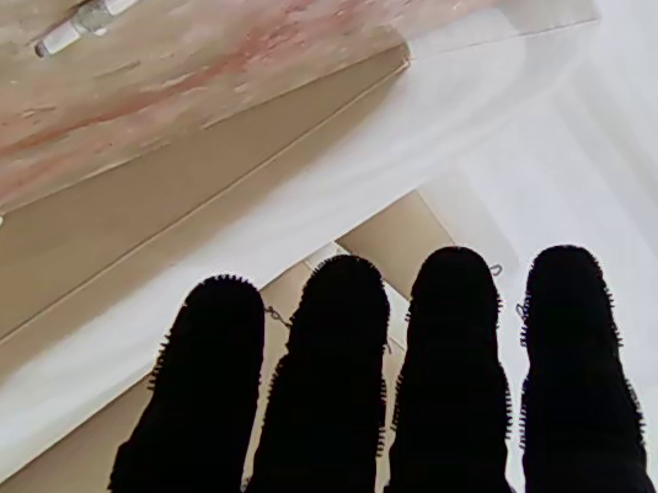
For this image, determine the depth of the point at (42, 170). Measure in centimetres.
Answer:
Close to 47.4 centimetres.
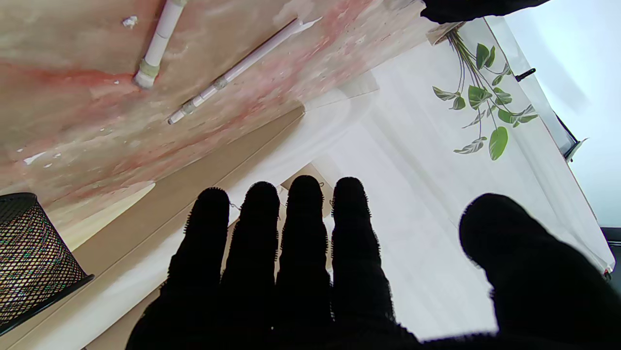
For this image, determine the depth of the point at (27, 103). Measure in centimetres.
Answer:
Close to 14.2 centimetres.
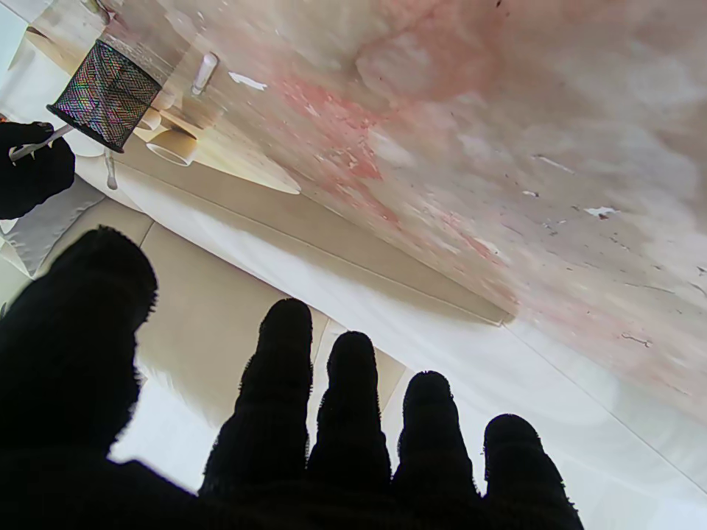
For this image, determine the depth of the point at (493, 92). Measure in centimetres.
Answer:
Close to 12.2 centimetres.
